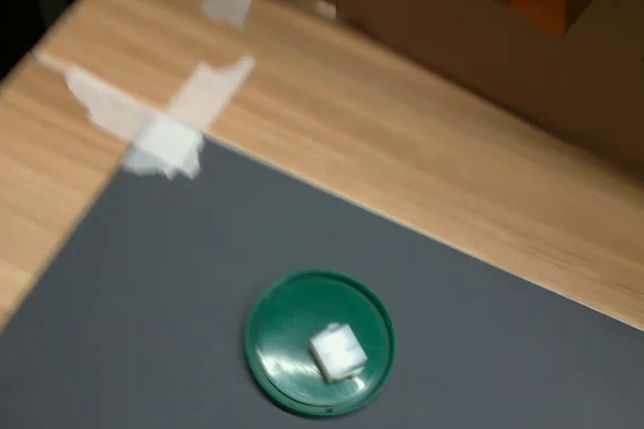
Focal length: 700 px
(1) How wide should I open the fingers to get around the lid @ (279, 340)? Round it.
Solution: 9 centimeters.
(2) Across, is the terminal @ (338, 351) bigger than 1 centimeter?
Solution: Yes.
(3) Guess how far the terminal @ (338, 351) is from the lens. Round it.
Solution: 41 centimeters.
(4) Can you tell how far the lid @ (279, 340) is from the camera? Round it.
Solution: 41 centimeters.
